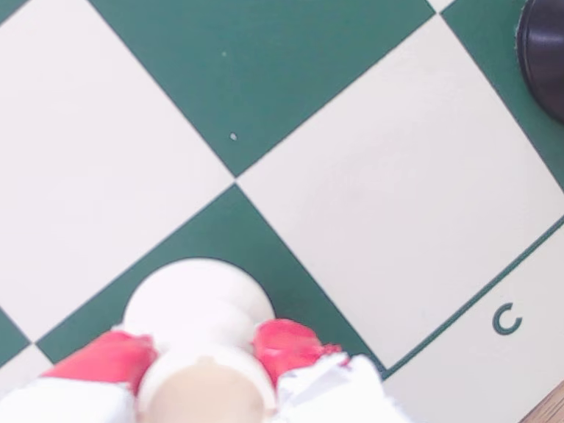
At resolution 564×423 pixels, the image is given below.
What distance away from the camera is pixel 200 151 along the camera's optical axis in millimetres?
124

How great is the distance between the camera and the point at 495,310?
135 millimetres

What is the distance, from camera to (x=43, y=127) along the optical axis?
0.121 meters

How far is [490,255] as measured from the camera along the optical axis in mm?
133

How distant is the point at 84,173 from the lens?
0.403ft

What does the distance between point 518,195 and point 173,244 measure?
0.051 metres

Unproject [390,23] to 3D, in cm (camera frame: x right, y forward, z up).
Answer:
(1.5, 12.3, 2.6)

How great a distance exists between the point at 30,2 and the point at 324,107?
43 millimetres

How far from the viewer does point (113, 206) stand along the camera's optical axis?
124 mm

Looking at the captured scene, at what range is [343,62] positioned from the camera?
4.85 inches

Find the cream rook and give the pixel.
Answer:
(201,364)

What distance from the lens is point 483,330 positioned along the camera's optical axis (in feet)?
0.444

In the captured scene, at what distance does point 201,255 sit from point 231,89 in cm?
2.4

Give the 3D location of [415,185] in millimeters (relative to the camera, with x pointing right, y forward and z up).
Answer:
(19, 129, 4)
